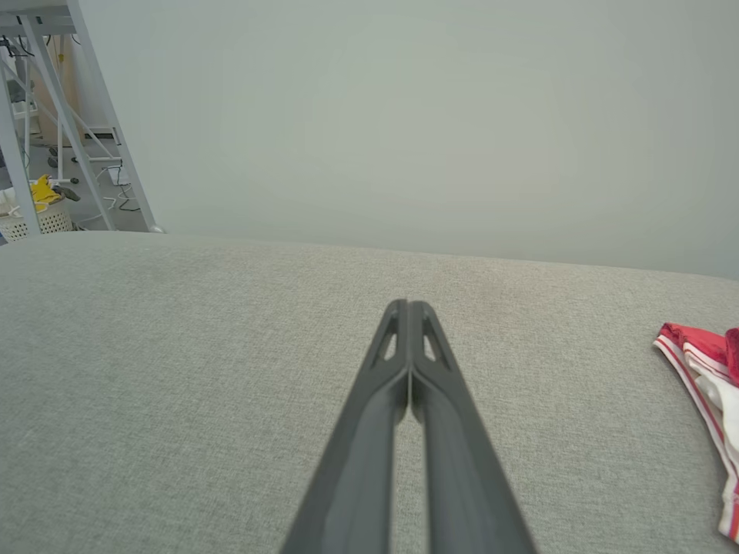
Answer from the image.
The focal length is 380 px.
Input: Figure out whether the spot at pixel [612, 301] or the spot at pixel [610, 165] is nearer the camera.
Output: The spot at pixel [612, 301].
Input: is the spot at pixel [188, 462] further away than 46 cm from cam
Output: No.
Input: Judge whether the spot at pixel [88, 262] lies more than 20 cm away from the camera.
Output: Yes.
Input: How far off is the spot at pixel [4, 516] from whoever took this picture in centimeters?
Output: 21.9 cm.
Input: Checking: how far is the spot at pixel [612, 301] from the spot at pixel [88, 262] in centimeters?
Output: 59.7 cm.
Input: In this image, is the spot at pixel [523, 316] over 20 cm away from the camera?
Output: Yes.
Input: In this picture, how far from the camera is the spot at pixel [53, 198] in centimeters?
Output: 145.2 cm.
